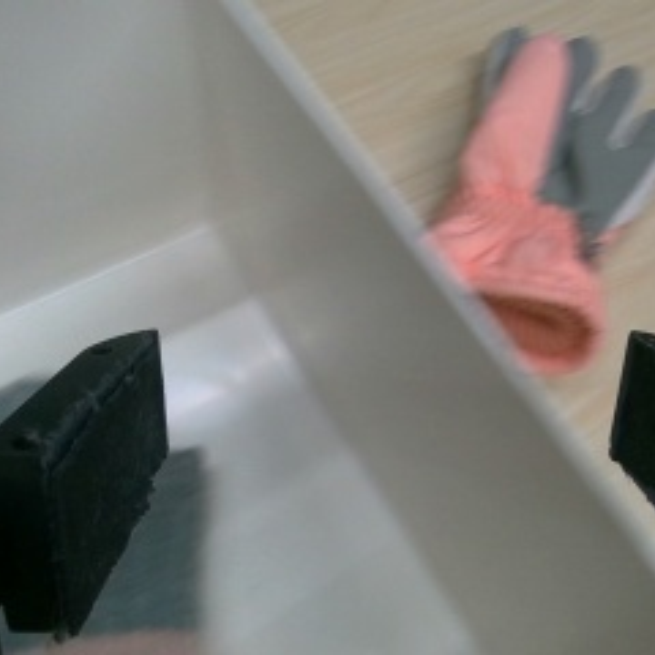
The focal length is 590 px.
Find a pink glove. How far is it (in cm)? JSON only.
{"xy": [506, 238], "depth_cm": 26.3}
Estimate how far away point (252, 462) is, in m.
0.253
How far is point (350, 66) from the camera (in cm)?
36.1
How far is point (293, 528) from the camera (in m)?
0.244
